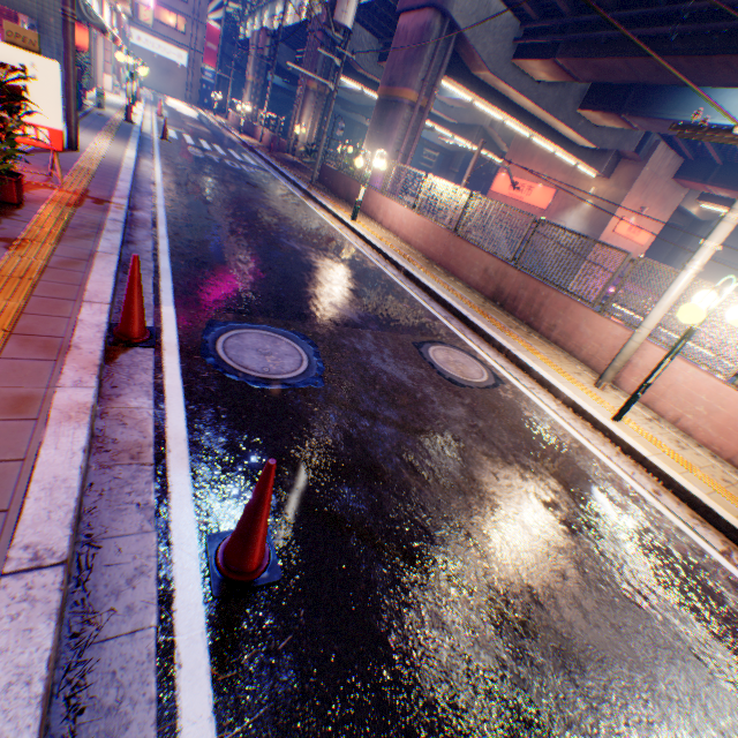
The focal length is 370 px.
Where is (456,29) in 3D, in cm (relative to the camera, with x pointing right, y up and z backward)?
(360, 1405, -1527)

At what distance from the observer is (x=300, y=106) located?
88.6 ft

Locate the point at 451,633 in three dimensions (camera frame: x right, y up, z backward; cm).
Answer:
(52, -167, -233)

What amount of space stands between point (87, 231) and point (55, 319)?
248cm

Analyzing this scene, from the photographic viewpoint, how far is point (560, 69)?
1552 centimetres

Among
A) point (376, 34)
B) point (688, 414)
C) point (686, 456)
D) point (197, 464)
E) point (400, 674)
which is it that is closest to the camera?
point (400, 674)

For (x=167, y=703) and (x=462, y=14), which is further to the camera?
(x=462, y=14)

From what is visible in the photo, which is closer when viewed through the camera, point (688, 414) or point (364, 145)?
point (688, 414)

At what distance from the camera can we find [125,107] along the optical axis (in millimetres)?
18656

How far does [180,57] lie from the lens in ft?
152

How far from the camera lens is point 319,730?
5.71 ft

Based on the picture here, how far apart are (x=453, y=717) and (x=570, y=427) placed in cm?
450

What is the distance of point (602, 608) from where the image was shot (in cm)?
291

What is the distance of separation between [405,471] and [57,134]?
24.0 feet

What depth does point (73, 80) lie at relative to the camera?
298 inches

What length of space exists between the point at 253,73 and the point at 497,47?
121ft

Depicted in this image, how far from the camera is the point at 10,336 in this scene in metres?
2.88

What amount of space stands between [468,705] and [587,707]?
2.72ft

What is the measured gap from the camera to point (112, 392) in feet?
9.87

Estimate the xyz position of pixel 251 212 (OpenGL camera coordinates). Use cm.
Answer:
(-318, 425, -1004)

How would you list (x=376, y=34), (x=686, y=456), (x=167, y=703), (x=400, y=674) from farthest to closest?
(x=376, y=34)
(x=686, y=456)
(x=400, y=674)
(x=167, y=703)

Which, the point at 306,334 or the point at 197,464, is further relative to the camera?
the point at 306,334

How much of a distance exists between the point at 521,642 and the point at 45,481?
3075mm
